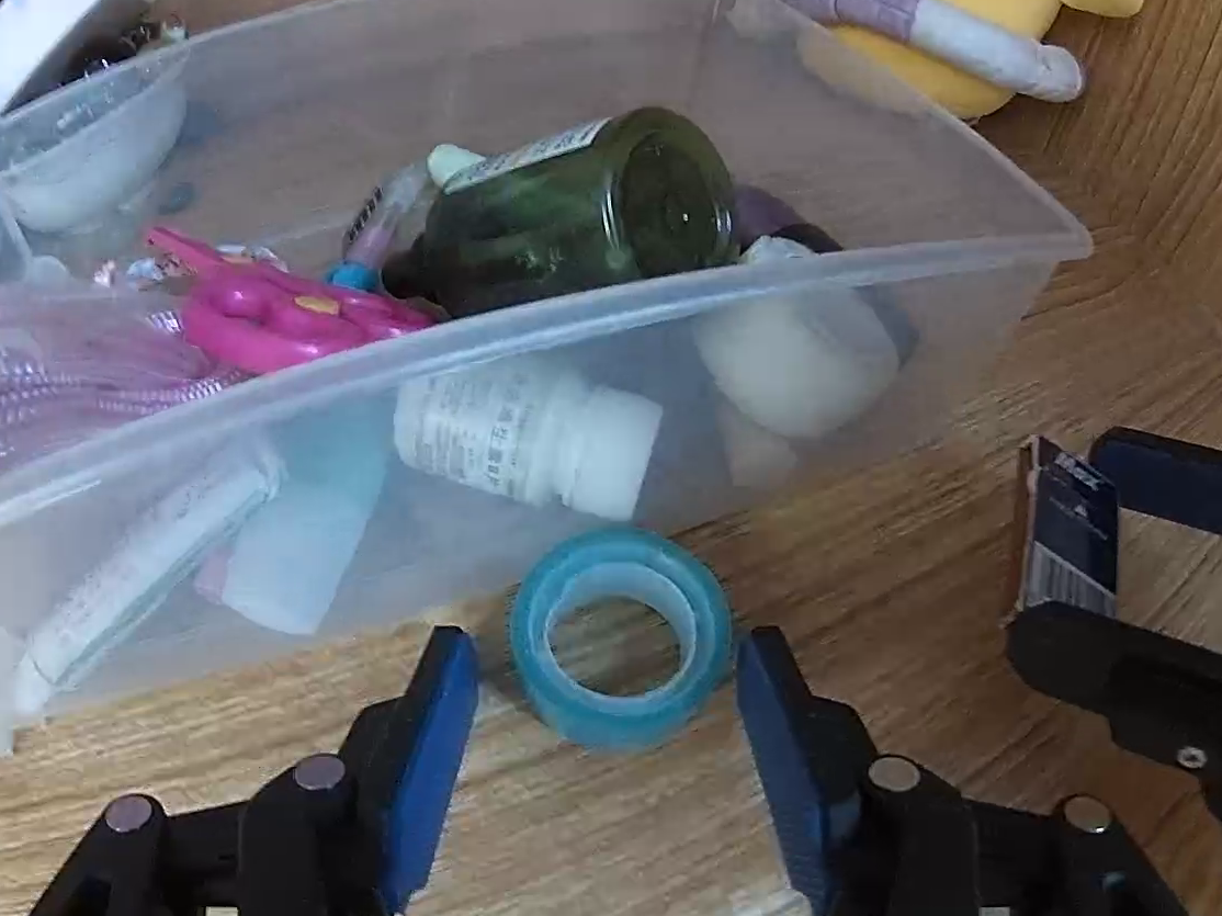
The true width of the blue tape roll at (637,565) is 3.9 centimeters.
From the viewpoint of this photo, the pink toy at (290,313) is 12.0 centimeters away.
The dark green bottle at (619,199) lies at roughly 10.1 centimeters from the camera.
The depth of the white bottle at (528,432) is 9.2 centimeters.
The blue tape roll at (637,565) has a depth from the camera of 12.4 centimeters.
